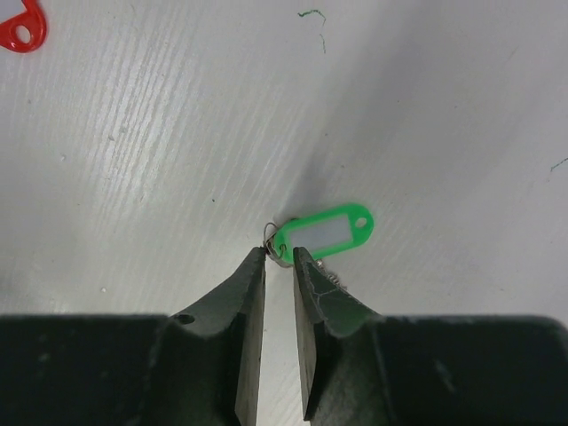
**i need the depth for point [533, 17]
Give it in centimeters. Digits only.**
14.0

**What is the distance between the camera and point [3, 200]? Give it in centimeters. Digits only.**
15.5

**Which of these is closer to the viewer: point [565, 305] or point [535, 97]?**
point [535, 97]

